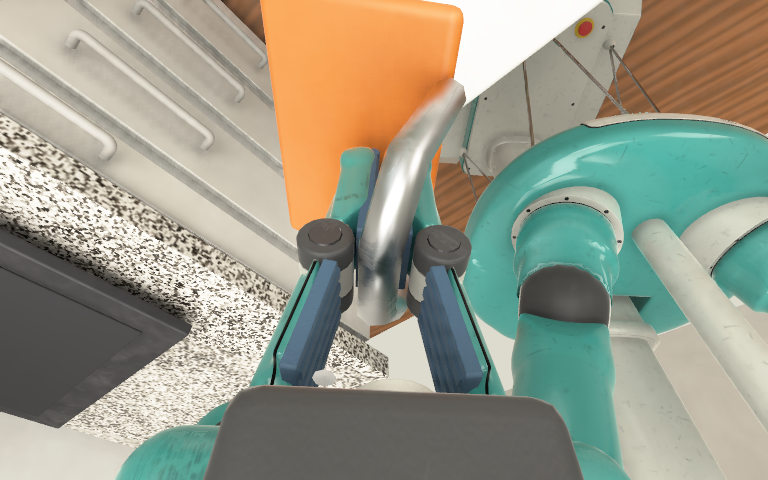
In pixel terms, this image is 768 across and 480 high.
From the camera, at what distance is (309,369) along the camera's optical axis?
0.083 metres

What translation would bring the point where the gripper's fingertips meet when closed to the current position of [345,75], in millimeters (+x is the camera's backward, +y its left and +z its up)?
(-2, 13, 44)

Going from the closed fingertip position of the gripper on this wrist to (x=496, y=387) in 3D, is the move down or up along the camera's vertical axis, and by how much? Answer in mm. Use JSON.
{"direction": "down", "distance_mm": 44}

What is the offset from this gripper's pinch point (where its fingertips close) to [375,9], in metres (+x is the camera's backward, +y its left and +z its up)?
(0.015, 0.003, 0.057)

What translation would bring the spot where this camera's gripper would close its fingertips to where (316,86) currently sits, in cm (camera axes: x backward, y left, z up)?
(-0.9, 2.5, 4.3)

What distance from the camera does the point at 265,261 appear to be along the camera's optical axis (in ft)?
2.429

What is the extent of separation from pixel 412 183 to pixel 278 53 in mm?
83

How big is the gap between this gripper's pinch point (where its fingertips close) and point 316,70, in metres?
0.053

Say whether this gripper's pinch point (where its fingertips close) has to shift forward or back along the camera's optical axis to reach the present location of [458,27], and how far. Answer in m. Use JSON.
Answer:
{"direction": "back", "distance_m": 0.019}

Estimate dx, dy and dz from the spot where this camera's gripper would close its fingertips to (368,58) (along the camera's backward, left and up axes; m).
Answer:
(0.005, 0.005, 0.047)

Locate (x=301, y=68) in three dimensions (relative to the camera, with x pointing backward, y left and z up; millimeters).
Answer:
(-142, 30, 62)

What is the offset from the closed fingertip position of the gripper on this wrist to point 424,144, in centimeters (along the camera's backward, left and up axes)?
(3.9, -1.0, 1.0)

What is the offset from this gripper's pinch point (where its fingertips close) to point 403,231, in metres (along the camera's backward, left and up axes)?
(0.039, -0.005, -0.011)

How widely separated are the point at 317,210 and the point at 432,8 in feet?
0.325

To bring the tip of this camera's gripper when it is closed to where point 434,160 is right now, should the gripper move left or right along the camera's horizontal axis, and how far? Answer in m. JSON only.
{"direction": "right", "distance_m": 0.019}

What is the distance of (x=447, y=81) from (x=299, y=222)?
103mm

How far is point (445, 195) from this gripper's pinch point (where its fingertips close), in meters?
1.531

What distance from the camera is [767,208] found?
1.865 ft

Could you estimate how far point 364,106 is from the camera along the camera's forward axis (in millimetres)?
142

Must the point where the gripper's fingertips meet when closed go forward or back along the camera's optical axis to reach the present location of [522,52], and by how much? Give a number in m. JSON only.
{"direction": "forward", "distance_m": 0.332}
